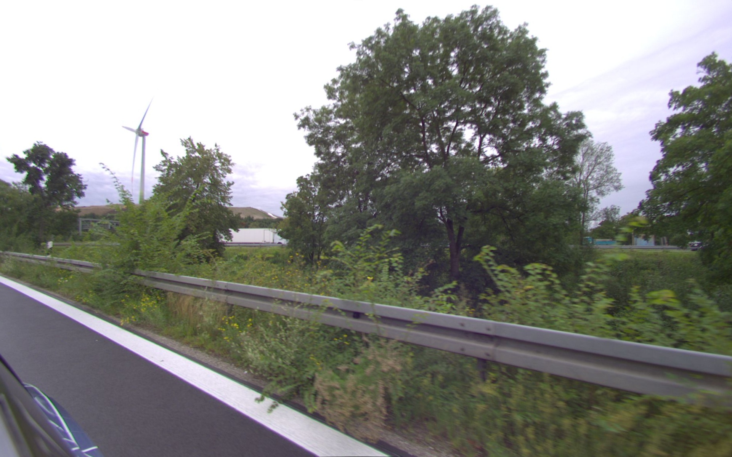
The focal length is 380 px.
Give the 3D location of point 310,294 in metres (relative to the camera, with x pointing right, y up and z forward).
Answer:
(-6.36, -8.35, 48.60)

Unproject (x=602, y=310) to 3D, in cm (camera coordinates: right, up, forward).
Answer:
(1548, -519, 2430)

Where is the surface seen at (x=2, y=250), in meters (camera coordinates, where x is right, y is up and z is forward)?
(-17.24, -1.11, 18.32)

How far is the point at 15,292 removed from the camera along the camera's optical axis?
32.7ft

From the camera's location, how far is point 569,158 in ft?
58.0

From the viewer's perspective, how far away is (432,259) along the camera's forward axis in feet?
44.2

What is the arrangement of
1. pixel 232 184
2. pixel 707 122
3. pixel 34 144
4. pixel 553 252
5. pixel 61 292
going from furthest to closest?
pixel 34 144 > pixel 232 184 > pixel 707 122 > pixel 553 252 > pixel 61 292

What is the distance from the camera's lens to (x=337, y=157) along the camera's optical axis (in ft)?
80.0

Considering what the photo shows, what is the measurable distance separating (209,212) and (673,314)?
32.0 meters

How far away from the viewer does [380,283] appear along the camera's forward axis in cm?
1726

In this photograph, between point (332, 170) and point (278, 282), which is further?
point (278, 282)

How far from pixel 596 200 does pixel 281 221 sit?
154 feet

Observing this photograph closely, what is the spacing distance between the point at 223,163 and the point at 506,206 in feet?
75.6

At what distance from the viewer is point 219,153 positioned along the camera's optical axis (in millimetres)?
31252

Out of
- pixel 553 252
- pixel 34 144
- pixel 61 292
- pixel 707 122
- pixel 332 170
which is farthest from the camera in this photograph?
pixel 34 144

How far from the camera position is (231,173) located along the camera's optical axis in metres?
31.8

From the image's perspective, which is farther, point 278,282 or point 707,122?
point 278,282

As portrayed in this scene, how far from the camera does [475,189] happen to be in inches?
485

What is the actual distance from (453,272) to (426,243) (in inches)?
218

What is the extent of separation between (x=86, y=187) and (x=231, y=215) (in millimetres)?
16057

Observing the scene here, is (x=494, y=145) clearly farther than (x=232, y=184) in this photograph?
No

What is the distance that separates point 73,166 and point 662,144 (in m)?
47.0

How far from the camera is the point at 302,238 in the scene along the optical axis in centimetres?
4158
